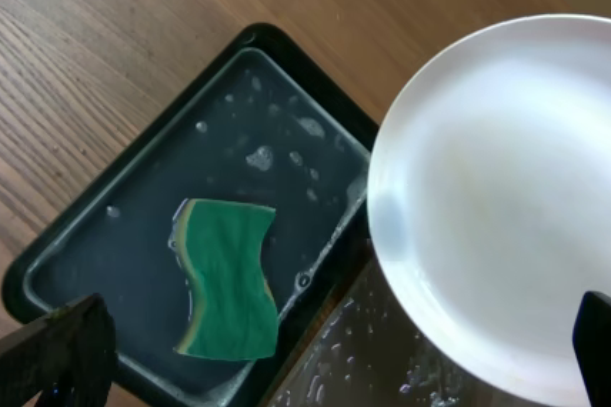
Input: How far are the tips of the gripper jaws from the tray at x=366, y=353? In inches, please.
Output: Looks like 13.7 inches.
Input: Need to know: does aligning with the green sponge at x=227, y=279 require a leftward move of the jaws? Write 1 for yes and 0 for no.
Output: 1
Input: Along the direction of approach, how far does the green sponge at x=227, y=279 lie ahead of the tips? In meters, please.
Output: 0.203 meters along the approach axis.
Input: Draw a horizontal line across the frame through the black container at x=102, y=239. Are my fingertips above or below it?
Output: In the frame, the fingertips are below the black container at x=102, y=239.
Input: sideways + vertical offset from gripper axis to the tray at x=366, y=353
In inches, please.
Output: The alignment correction needed for the tray at x=366, y=353 in the gripper's own frame is 0.8 inches to the right and 10.6 inches down.
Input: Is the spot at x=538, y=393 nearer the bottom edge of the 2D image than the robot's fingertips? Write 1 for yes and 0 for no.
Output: 1.
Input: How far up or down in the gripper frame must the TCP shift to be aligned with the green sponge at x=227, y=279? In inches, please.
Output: The TCP, moving up or down in gripper coordinates to center on the green sponge at x=227, y=279, needs to go 6.6 inches down.
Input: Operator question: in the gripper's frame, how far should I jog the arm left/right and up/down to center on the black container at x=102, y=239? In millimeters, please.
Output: Go 173 millimeters to the left and 128 millimeters down.
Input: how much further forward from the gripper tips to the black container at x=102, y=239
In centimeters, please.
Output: It's 19.8 centimeters.
